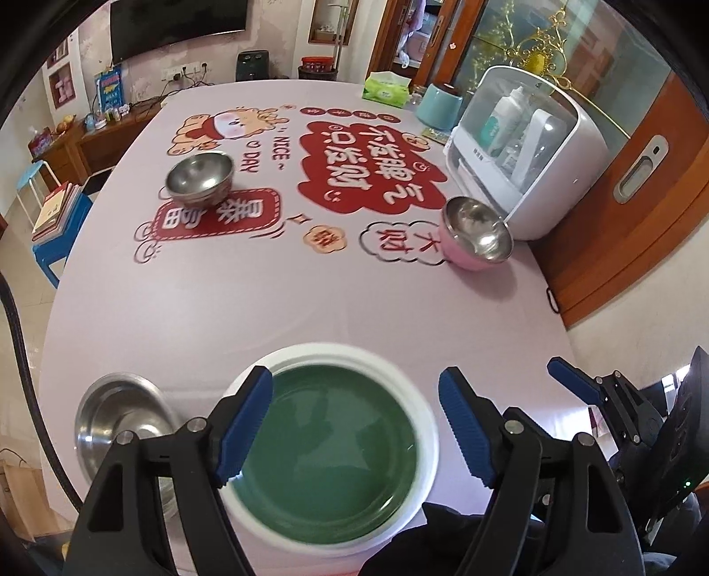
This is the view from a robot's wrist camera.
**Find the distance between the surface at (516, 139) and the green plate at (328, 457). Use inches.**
around 21.1 inches

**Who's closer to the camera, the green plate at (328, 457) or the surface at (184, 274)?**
the green plate at (328, 457)

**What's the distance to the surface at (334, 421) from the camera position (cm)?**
around 23.3 centimetres

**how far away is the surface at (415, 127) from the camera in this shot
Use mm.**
around 612 millimetres

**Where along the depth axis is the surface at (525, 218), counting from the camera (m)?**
around 0.377 metres

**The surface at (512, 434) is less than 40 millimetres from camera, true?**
nope

